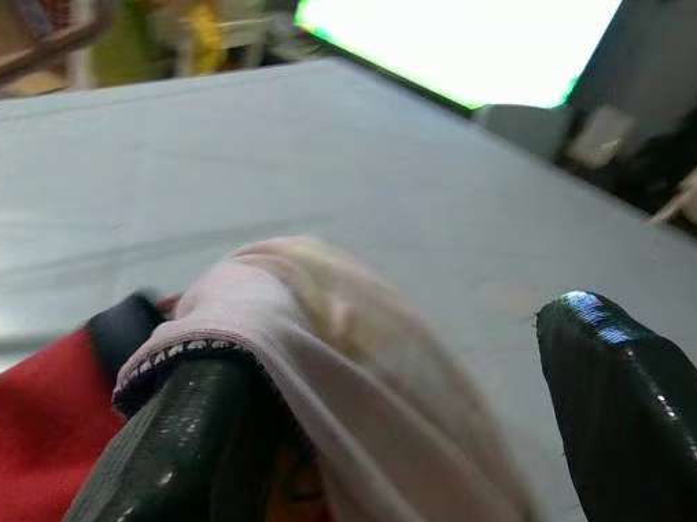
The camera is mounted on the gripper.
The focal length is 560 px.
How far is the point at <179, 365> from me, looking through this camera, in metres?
about 0.072 metres
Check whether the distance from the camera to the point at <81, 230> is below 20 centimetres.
no
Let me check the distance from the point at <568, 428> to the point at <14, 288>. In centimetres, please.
about 26.1 centimetres
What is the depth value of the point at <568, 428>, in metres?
about 0.089 metres
